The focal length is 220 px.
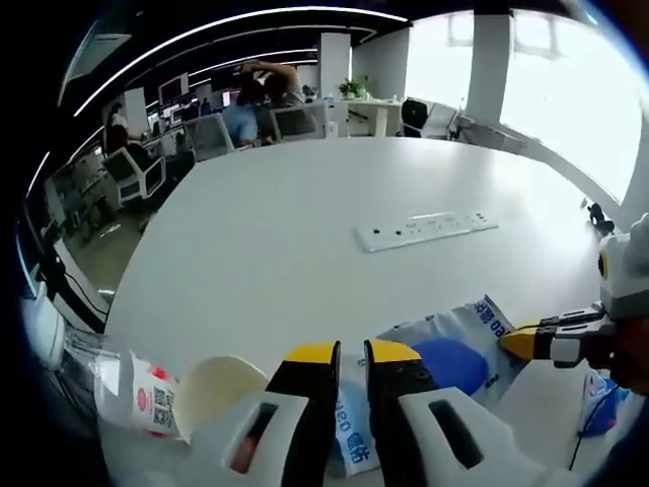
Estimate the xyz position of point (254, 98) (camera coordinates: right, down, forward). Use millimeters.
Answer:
(-722, -1205, 1286)

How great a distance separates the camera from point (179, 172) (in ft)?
5.184

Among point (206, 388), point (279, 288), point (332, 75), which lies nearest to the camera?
point (206, 388)

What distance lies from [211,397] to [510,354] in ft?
0.888

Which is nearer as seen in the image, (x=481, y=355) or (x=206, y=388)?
(x=206, y=388)

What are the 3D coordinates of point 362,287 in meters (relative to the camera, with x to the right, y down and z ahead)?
(0.021, 0.044, 0.247)

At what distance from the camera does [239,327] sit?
202 mm

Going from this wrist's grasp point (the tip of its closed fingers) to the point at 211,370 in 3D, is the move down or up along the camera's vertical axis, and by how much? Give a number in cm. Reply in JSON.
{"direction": "down", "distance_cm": 2.6}

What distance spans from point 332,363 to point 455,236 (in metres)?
0.307

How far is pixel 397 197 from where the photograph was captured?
1.322 ft

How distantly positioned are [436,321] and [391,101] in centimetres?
342.0

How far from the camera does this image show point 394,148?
0.652 meters

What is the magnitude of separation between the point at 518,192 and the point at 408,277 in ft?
1.863

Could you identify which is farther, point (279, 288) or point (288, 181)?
point (288, 181)

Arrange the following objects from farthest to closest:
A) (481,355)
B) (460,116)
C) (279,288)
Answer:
(460,116)
(279,288)
(481,355)

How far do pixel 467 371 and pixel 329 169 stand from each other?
487mm

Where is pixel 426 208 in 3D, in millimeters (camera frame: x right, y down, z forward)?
(153, -78, 376)

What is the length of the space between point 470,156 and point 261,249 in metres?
0.825

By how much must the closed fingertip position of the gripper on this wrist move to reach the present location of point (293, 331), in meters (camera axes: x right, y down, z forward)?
(-0.049, 0.032, 0.080)

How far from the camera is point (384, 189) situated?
1.397 ft

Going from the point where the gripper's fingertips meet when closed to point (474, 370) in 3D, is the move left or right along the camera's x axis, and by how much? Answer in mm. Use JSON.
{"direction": "right", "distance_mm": 126}

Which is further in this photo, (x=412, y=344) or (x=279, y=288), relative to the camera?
(x=279, y=288)

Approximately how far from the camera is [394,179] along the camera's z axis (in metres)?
0.466

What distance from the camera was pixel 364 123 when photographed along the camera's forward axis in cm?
391.7

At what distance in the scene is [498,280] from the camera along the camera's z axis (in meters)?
0.250

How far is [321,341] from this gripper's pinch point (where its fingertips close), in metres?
0.086

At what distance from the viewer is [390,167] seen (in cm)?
51.7
